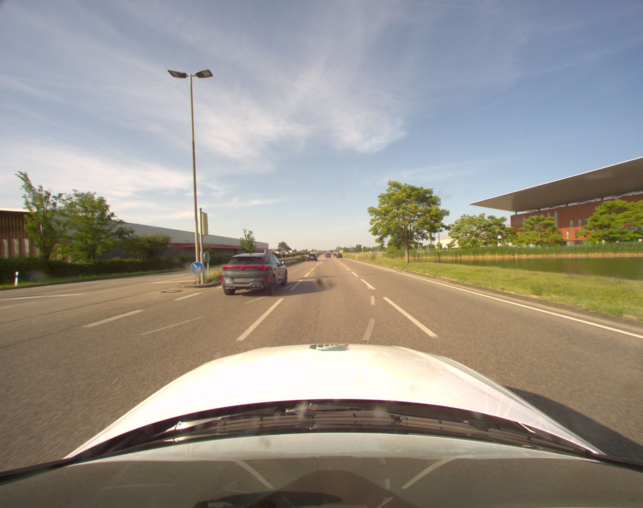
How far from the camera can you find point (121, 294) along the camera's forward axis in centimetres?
973

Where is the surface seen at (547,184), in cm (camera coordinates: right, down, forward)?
(7166, -2162, 7777)

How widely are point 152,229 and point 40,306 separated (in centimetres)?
5407

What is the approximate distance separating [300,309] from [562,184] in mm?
105402

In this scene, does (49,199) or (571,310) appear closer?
(571,310)

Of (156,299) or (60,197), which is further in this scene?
(60,197)

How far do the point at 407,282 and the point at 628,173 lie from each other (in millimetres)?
96244

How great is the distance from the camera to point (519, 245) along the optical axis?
62219 millimetres

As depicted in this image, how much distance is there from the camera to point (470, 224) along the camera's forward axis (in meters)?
61.8

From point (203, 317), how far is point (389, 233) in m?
32.4

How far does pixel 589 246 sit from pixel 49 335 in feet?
229

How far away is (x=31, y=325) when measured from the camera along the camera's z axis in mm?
5246

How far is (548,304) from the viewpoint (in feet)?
21.5

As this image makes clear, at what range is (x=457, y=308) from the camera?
6.55 metres

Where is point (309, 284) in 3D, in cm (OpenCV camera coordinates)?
(-83, 157, 1204)

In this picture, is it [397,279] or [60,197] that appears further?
[60,197]

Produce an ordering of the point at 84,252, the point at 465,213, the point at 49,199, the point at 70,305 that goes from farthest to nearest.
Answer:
the point at 465,213
the point at 84,252
the point at 49,199
the point at 70,305

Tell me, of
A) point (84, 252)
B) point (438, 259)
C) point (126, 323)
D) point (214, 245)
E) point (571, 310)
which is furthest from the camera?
point (214, 245)

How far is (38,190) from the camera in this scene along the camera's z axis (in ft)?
83.8

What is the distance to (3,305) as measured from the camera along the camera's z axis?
8.64 m

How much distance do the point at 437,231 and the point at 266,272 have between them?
111ft

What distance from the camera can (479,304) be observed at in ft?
23.3

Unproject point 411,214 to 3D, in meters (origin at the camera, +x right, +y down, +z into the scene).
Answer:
(11.22, -4.89, 31.43)
